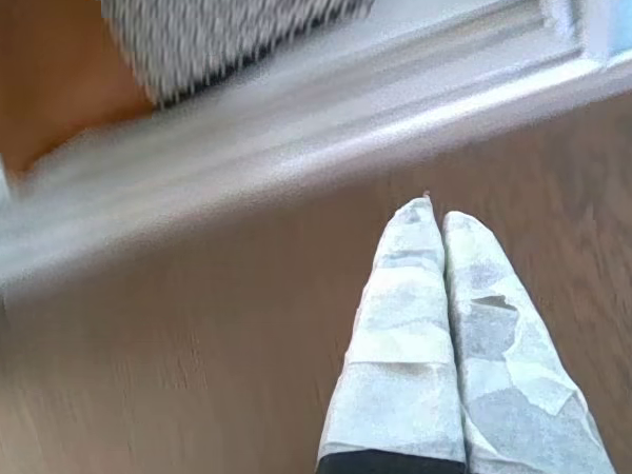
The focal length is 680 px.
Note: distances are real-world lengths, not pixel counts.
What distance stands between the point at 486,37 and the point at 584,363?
0.34 metres

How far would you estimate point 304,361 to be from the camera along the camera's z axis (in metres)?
0.78

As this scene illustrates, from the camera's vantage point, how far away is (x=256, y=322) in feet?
2.64

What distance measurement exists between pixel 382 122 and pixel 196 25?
0.20 meters

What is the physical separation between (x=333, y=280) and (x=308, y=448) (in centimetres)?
19.3

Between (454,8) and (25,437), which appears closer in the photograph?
(454,8)

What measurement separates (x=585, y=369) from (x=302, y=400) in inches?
12.35

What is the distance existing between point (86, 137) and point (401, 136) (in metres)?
0.32

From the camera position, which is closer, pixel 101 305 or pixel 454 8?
pixel 454 8

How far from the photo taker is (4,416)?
0.93 meters

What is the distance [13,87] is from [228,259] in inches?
11.38

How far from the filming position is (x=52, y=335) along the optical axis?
91.4 centimetres

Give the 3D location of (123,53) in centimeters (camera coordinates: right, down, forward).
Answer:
(-18.0, -17.3, 66.6)

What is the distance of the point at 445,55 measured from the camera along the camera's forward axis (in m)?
0.67

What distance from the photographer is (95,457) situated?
0.88 meters

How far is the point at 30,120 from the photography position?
2.330ft

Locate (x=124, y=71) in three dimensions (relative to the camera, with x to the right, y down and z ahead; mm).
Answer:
(-180, -158, 671)

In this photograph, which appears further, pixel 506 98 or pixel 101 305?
pixel 101 305

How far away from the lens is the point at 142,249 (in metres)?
0.87

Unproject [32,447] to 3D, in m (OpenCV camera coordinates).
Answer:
(-0.371, 0.277, 0.913)

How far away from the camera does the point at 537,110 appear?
0.68 m
